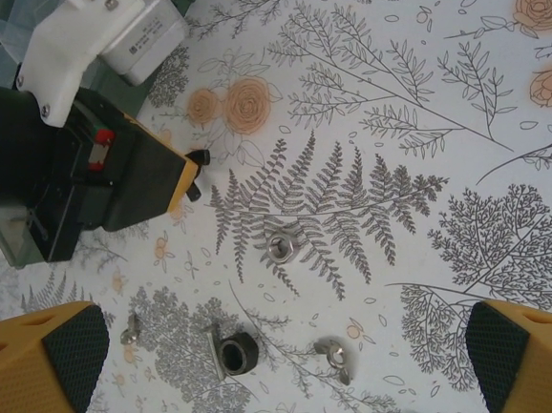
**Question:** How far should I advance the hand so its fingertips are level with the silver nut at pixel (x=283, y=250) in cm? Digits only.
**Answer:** 12.7

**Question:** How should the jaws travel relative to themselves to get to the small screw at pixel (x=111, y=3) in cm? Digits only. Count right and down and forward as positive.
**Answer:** (-7.5, -7.1, +10.8)

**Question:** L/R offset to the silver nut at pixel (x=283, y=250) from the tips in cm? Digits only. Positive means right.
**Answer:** -0.2

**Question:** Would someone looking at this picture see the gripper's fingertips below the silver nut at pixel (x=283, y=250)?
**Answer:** yes

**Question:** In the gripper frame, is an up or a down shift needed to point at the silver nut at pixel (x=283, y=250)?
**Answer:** down

